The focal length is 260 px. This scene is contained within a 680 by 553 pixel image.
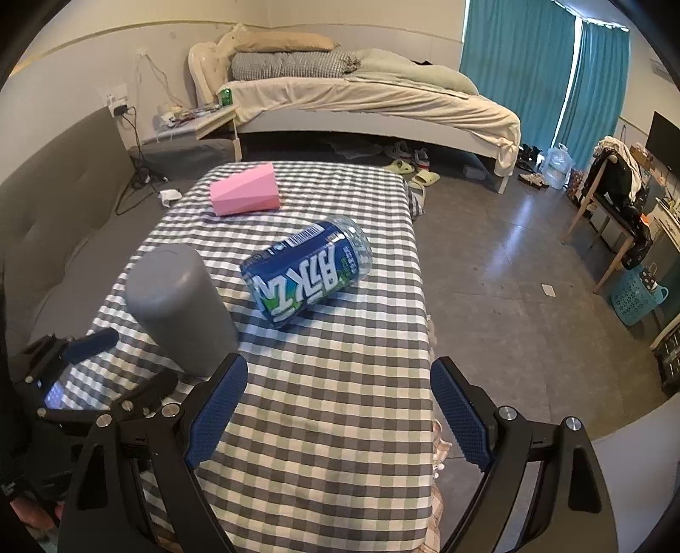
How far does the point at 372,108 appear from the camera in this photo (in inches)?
50.05

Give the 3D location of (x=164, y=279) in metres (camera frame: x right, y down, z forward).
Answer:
(-0.114, -0.004, 0.143)

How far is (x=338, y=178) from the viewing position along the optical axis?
43.4 cm

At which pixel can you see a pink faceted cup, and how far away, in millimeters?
[246,194], 327 millimeters

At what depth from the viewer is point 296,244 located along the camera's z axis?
0.219 metres

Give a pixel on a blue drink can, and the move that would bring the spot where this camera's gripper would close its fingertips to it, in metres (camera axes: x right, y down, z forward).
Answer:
(307, 272), offset (-0.026, -0.047, 0.081)

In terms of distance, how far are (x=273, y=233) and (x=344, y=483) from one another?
0.290 m

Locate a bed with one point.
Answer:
(361, 101)

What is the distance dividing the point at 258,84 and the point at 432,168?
1332 mm

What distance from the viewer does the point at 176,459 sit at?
47 mm

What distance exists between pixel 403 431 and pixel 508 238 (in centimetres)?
140.0

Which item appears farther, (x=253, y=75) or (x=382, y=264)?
(x=253, y=75)

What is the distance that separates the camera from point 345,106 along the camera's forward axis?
1285mm

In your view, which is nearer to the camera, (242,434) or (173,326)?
(173,326)

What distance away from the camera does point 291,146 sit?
1.806m

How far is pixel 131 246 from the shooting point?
2.014ft

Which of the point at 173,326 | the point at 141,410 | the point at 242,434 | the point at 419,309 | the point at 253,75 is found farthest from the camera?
the point at 253,75

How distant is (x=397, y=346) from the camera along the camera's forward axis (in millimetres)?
230

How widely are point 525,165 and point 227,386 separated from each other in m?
3.206

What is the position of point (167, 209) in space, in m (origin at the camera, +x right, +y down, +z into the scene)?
(-0.589, -0.263, 0.732)

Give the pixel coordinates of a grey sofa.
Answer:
[46,221]
